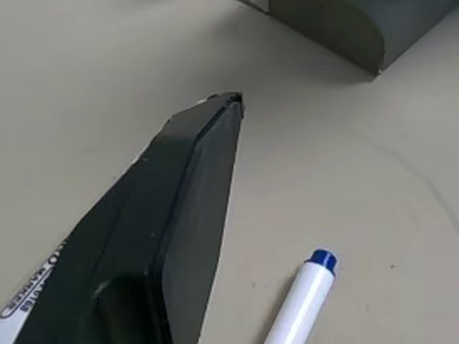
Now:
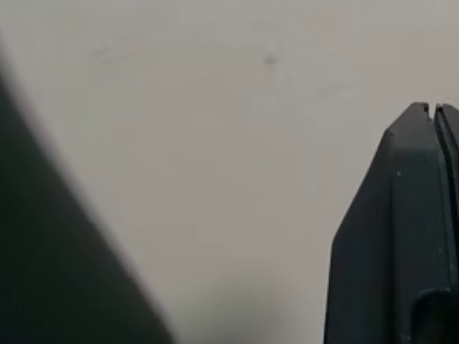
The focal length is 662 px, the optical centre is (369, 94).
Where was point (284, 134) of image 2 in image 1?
out of view
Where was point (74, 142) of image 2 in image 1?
out of view
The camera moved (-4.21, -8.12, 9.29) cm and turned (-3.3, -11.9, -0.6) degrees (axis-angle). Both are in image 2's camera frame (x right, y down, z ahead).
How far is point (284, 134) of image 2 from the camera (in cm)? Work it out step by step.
In image 1: out of view, so can't triangulate
Depth by eye ≈ 19.2 cm
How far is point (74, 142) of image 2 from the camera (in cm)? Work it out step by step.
In image 1: out of view, so can't triangulate
Depth by eye ≈ 20.1 cm
